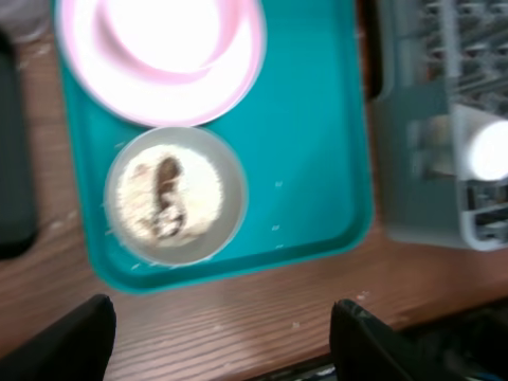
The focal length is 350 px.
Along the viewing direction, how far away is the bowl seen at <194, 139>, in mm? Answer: About 315 mm.
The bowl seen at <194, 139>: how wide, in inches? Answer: About 4.8 in.
